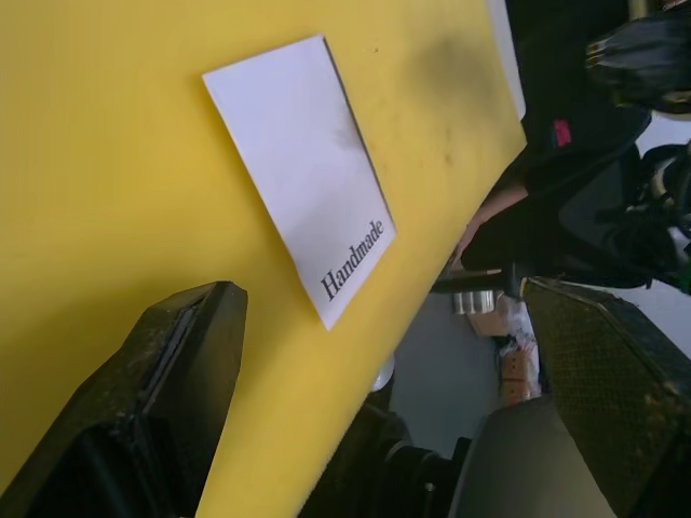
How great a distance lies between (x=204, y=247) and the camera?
0.369 ft

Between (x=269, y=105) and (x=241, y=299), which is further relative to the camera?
(x=269, y=105)

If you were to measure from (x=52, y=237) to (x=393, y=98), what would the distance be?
0.585ft

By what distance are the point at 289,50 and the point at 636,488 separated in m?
0.151

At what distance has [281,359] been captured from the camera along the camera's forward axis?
0.132m

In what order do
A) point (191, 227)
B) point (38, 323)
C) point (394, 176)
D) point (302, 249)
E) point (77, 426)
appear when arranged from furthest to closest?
1. point (394, 176)
2. point (302, 249)
3. point (191, 227)
4. point (38, 323)
5. point (77, 426)

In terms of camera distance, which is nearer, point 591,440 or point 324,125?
point 591,440

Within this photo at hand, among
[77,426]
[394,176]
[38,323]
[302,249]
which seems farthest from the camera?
[394,176]

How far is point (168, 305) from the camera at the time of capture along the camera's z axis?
0.076 m

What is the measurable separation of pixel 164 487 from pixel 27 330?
1.71 inches

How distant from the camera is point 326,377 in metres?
0.154

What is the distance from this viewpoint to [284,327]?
0.442 ft

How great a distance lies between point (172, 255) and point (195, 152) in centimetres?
2.8

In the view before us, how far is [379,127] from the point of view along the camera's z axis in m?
0.204

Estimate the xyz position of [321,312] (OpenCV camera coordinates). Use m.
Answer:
(-0.008, 0.018, 0.147)

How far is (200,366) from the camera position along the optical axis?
0.223ft

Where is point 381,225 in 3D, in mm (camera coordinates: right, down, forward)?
(17, -15, 195)

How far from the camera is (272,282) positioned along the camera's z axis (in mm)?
131

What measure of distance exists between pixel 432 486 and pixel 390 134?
222mm

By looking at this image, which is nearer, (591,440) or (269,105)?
(591,440)

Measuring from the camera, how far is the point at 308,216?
0.146 m

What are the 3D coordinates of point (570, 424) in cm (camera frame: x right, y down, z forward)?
(4.3, 3.2, 8.1)

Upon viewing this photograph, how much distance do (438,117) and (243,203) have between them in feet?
0.614
